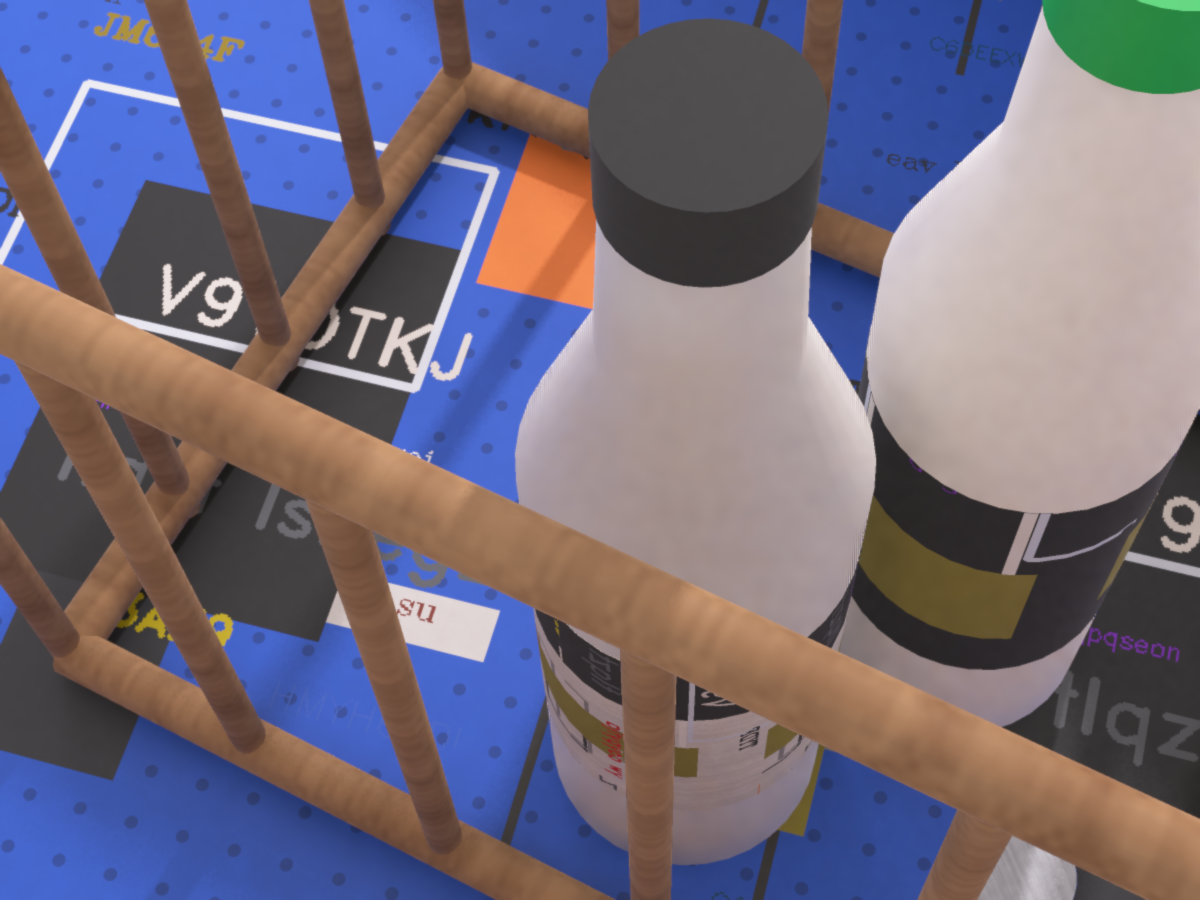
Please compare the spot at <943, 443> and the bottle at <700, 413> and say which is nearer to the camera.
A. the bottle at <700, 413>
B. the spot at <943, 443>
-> A
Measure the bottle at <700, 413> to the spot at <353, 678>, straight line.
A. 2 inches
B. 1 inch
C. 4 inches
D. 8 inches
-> D
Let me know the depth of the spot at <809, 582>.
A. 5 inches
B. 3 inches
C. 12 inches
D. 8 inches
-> C
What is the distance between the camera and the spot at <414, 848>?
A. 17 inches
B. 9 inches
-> A
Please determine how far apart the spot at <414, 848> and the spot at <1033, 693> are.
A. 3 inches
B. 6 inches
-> B
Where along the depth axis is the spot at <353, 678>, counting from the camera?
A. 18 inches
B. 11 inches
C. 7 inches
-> A
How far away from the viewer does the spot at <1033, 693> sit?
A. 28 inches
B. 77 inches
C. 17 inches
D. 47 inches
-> C
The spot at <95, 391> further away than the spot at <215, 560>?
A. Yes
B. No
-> B
